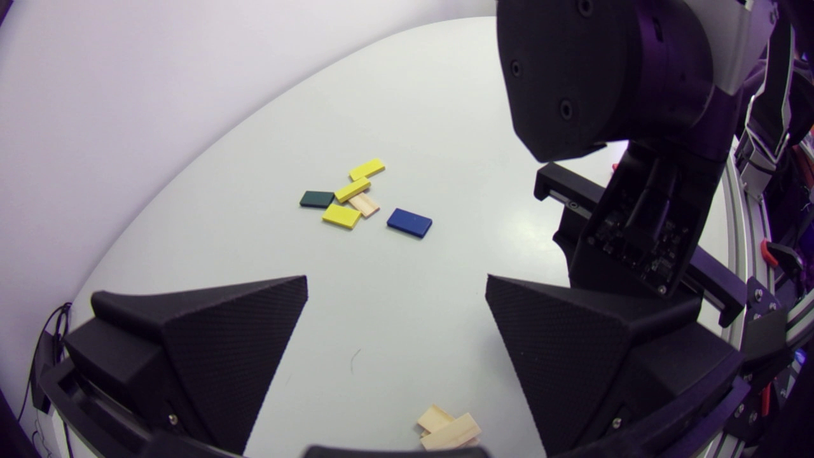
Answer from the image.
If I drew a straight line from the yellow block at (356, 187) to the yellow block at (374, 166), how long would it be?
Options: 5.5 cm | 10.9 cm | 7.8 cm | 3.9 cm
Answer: 3.9 cm
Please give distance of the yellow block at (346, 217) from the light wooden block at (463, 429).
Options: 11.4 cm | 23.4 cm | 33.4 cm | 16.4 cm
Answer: 23.4 cm
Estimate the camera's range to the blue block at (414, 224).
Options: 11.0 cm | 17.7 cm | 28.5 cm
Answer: 28.5 cm
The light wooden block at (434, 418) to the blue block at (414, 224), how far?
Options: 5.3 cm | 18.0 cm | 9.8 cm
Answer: 18.0 cm
